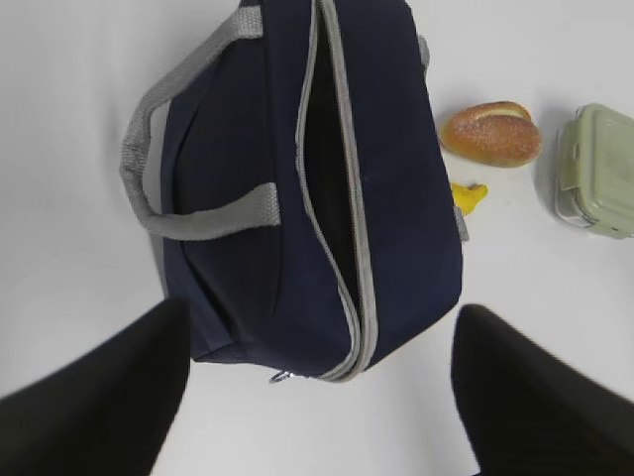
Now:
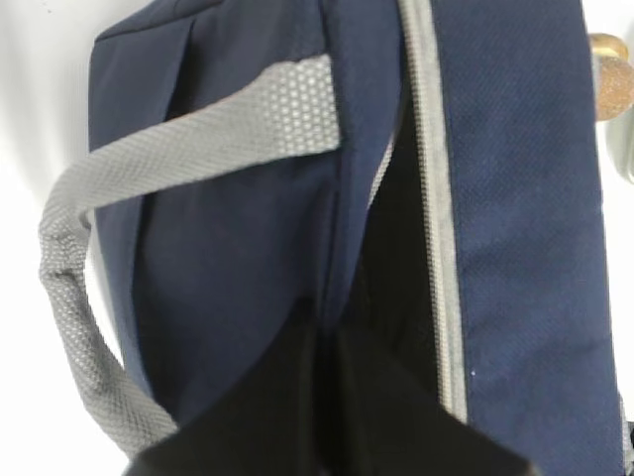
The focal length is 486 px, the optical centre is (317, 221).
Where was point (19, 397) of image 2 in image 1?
[111, 267]
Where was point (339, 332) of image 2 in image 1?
on the gripper
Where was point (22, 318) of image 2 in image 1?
[123, 217]
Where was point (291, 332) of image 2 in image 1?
on the gripper
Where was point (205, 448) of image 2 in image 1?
on the gripper
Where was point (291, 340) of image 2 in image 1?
on the gripper
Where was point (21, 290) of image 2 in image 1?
[126, 199]
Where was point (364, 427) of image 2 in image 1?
on the gripper
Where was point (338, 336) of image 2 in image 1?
on the gripper
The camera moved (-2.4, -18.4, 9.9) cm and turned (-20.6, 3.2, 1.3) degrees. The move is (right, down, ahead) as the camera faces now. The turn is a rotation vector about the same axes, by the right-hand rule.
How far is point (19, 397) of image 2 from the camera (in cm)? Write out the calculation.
In image 1: (111, 267)
Lens distortion: small
Without the rotation = (111, 267) rotated by (20.6, -3.2, -1.3) degrees = (70, 93)
Shift in y = 93 - 397 = -304 px
Pixels from centre = 93 - 221 = -128 px
Depth = (focal length * move down - pixels from centre * move ahead) / shift = (486 * (-18.4) - (-128) * 9.9) / (-304) = (-8942.4 - (-1267.2)) / (-304) = -7675.2 / (-304) = 25.2 cm
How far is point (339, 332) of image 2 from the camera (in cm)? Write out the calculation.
In image 1: it moves with the camera, so can't triangulate
Depth by eye ≈ 9.9 cm
